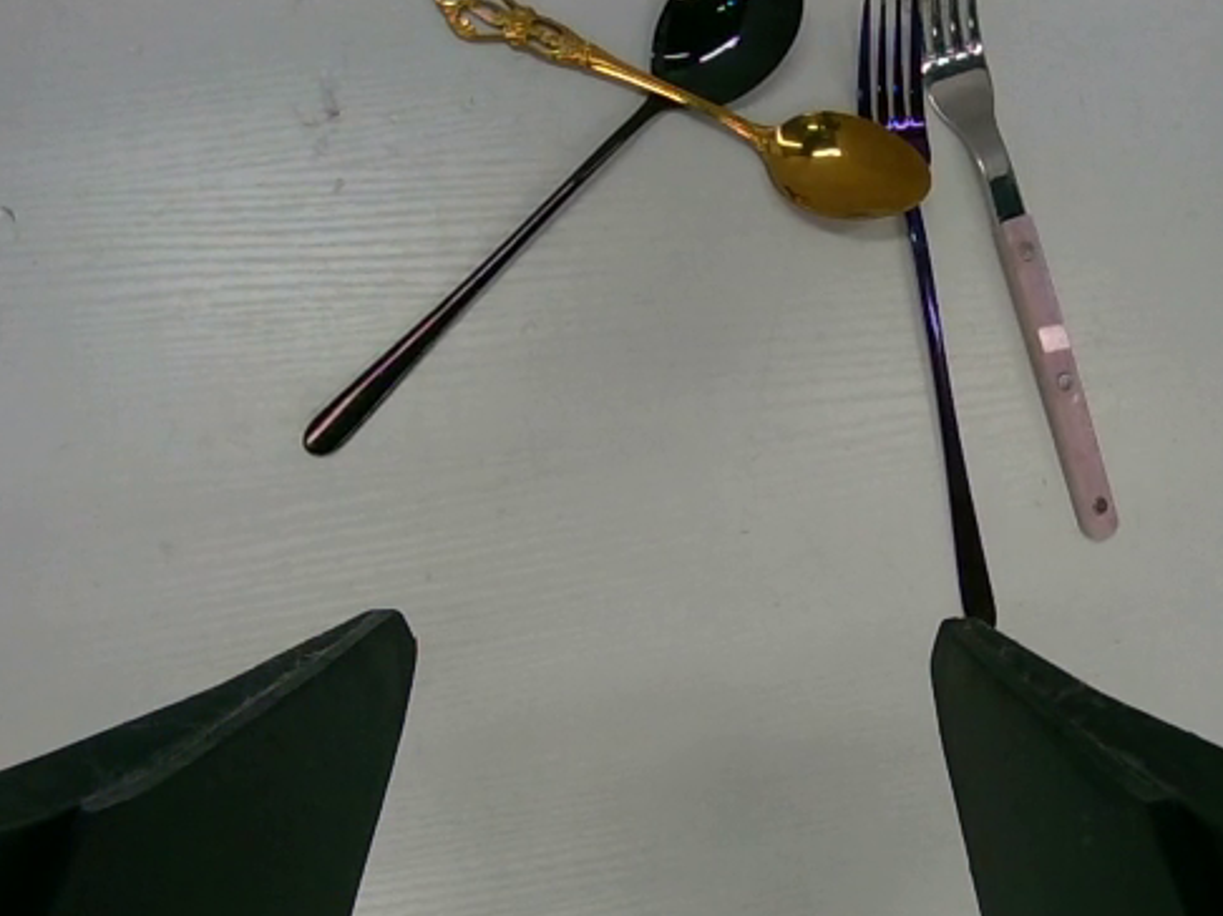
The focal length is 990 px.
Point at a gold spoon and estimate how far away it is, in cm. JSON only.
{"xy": [836, 167], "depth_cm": 30.7}
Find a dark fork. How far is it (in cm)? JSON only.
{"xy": [887, 61], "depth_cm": 32.1}
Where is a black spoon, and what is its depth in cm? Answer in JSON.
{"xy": [731, 18], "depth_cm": 29.6}
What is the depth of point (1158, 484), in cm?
35.2
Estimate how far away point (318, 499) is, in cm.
29.8
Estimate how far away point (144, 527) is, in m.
0.289
